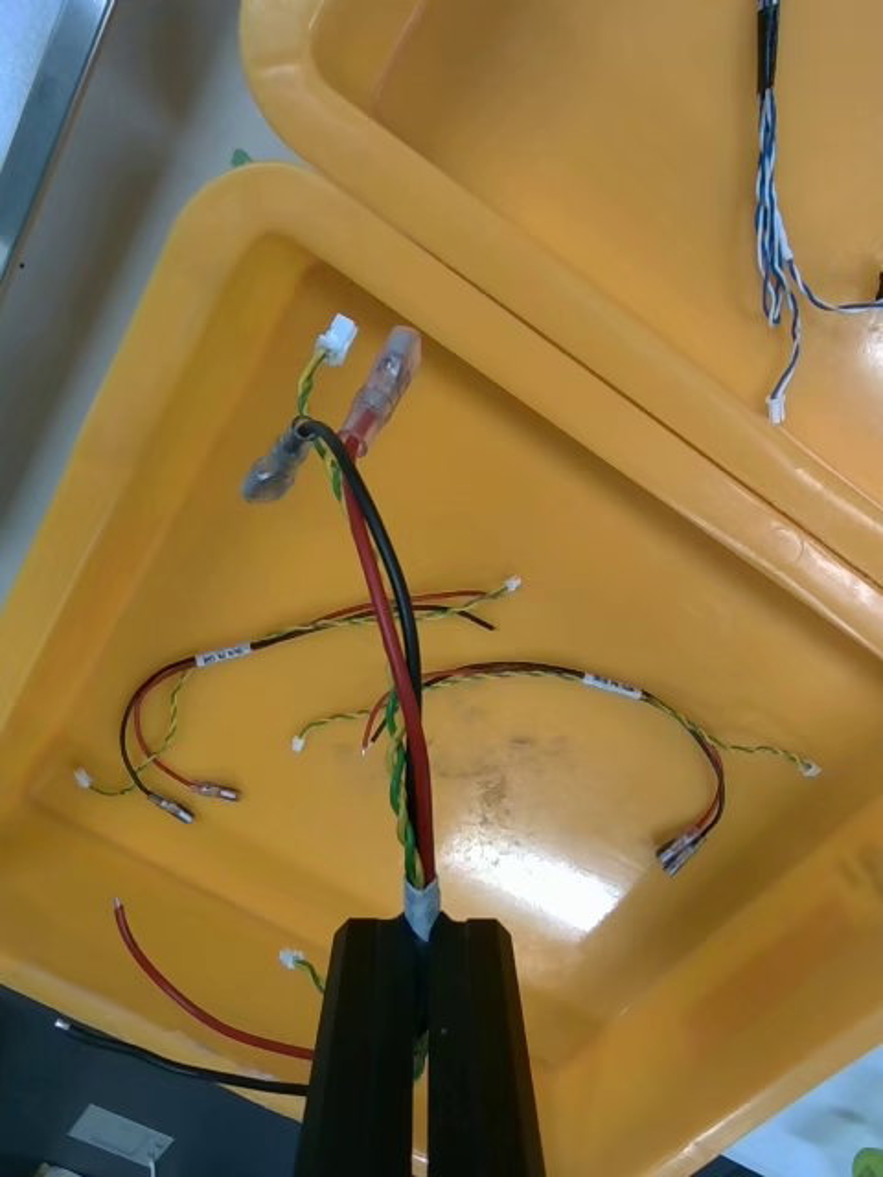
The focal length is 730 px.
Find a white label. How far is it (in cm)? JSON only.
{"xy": [96, 1126], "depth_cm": 161.5}
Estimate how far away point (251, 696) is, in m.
0.292
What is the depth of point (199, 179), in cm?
22.2
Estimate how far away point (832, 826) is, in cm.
30.2
